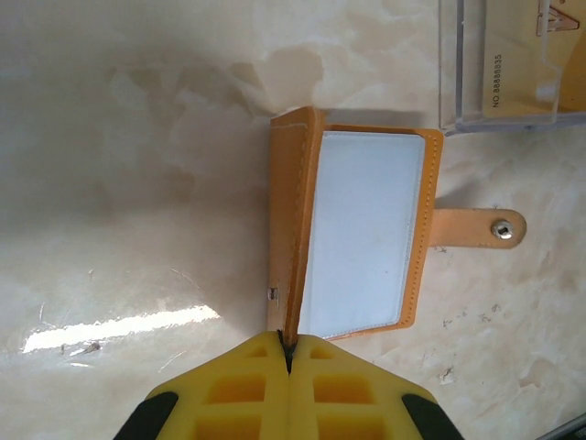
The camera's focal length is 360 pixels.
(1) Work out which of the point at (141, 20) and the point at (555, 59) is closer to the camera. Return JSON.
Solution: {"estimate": "point at (141, 20)"}
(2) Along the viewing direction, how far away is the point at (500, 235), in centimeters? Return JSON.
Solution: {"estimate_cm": 18.7}
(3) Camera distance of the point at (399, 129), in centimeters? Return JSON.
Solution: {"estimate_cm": 15.8}
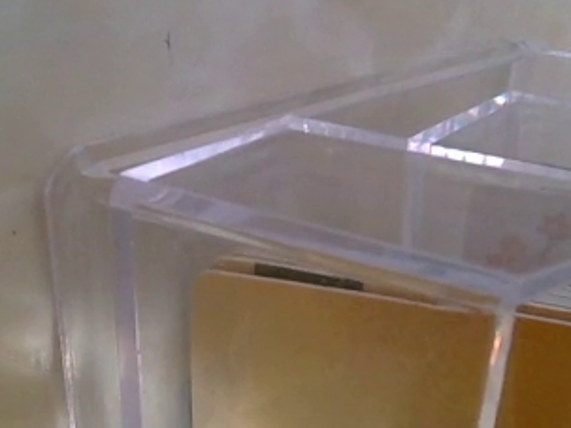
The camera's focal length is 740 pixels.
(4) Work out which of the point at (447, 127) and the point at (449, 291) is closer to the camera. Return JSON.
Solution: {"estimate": "point at (449, 291)"}
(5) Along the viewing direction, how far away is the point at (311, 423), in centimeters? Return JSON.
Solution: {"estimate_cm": 9.1}
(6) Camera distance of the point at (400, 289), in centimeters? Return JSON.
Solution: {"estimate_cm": 8.3}
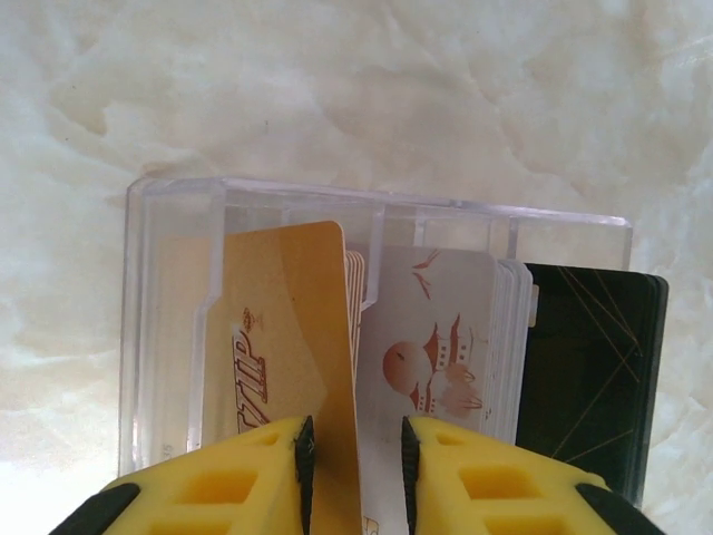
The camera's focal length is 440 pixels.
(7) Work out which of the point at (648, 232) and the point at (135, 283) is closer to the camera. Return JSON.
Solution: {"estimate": "point at (135, 283)"}
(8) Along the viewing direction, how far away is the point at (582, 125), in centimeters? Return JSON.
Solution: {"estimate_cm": 18.7}
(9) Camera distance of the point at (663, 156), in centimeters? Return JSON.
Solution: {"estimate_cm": 21.2}
